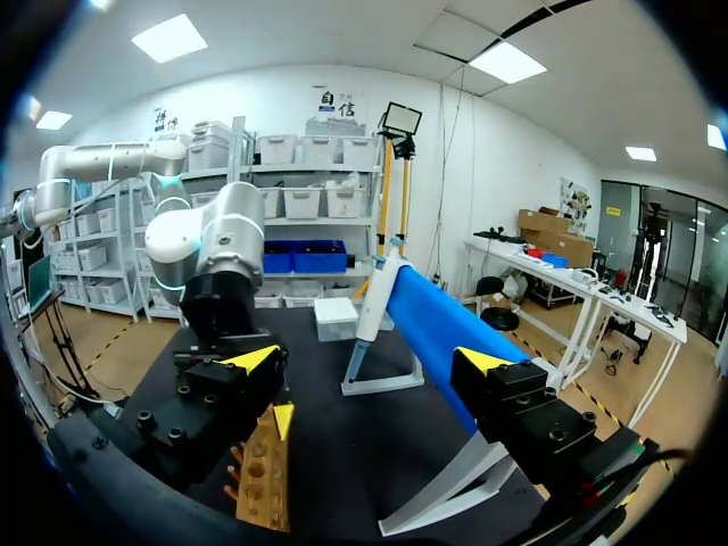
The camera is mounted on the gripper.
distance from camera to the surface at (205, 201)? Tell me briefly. The surface at (205, 201) is at a depth of 61.5 in.
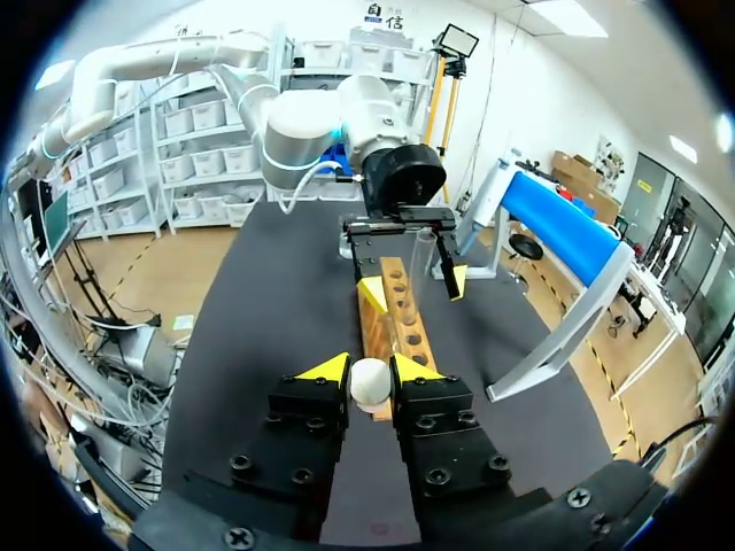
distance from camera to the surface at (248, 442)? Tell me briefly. The surface at (248, 442) is at a depth of 8.4 in.
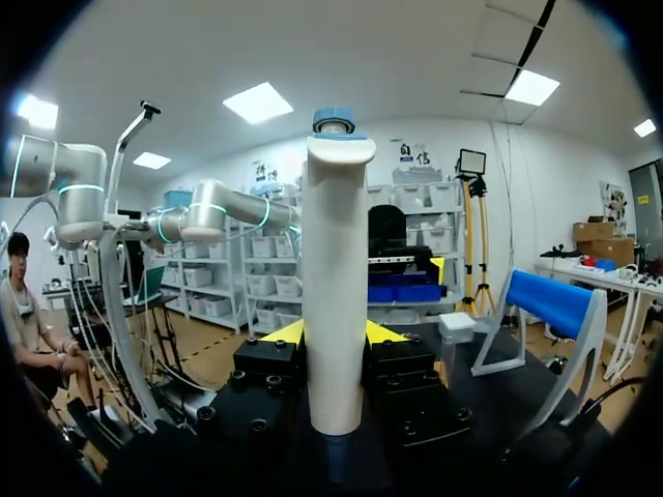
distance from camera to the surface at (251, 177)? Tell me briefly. The surface at (251, 177) is at a depth of 116.5 in.
